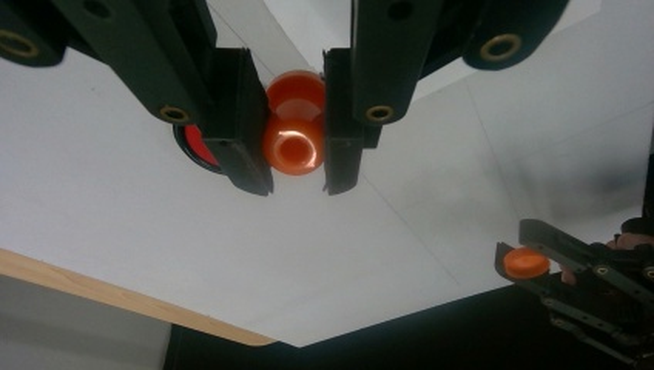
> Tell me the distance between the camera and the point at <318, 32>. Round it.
Roughly 18 centimeters.
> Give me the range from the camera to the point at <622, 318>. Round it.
I'd estimate 22 centimeters.
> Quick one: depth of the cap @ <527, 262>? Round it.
22 centimeters.
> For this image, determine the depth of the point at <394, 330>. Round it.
I'd say 70 centimeters.
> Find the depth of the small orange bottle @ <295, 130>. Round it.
I'd estimate 9 centimeters.
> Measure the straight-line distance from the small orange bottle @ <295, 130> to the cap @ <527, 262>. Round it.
I get 20 centimeters.
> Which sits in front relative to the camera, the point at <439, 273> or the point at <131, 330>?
The point at <439, 273> is closest.
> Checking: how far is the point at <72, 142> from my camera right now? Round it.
I'd estimate 22 centimeters.
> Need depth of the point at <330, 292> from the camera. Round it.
41 centimeters or so.
